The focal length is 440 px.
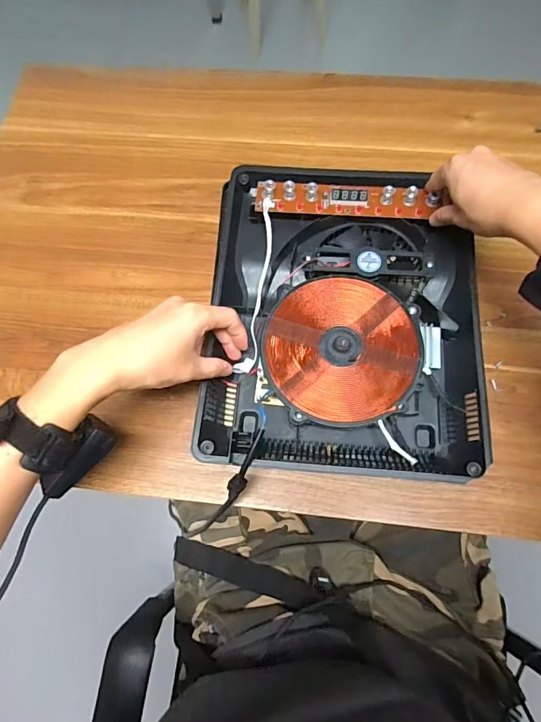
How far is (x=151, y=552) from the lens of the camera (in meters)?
0.69

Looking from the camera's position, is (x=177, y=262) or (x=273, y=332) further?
(x=177, y=262)

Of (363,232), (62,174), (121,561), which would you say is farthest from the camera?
(121,561)

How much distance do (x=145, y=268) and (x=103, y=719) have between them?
0.50 metres

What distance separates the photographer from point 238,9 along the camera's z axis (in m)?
1.76

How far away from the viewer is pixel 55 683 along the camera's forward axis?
23.10 inches

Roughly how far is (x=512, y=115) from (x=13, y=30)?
7.000 feet

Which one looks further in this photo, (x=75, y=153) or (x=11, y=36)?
(x=11, y=36)

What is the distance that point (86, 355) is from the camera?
0.34 m

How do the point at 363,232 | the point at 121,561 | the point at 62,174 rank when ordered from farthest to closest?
the point at 121,561
the point at 62,174
the point at 363,232

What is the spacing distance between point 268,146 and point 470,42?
2107mm

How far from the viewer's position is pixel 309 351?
44.0cm

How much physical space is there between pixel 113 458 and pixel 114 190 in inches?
13.94

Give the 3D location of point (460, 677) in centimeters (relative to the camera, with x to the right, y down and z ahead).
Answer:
(20.9, 34.8, 48.2)

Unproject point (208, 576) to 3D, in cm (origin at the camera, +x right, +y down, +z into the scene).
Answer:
(-8.2, 28.4, 57.7)

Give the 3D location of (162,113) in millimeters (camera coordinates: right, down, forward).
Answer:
(-156, -355, 629)

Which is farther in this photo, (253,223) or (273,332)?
(253,223)

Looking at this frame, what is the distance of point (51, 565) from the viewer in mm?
621

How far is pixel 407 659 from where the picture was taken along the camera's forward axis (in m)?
0.48

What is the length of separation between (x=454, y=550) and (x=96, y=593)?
509 millimetres

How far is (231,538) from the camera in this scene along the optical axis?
58.0 cm

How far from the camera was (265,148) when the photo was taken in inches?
23.47

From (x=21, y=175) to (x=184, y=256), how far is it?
0.26 m
